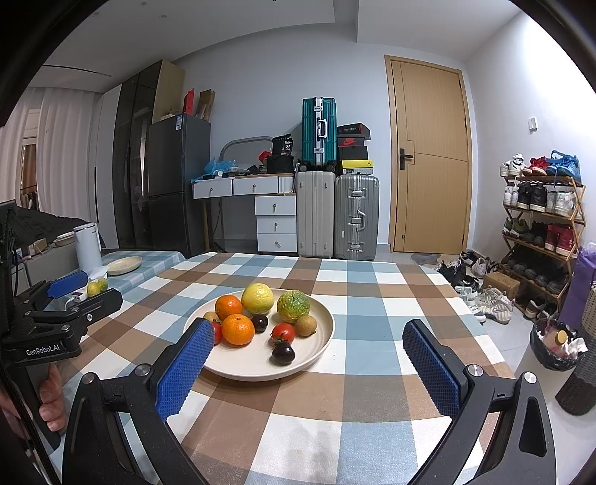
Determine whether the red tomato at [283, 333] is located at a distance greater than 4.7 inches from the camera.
Yes.
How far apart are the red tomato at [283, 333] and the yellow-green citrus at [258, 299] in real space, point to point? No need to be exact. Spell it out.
Three inches.
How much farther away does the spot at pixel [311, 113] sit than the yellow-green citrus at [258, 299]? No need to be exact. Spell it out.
Fifty-two inches.
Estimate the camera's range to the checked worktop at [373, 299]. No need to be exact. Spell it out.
Sixteen inches.
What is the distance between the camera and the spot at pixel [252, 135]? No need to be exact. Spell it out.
Eighty-six inches.
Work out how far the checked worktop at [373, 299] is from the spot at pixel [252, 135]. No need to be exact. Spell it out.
Ninety-four inches.
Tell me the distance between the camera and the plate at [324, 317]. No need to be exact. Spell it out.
Twelve inches.
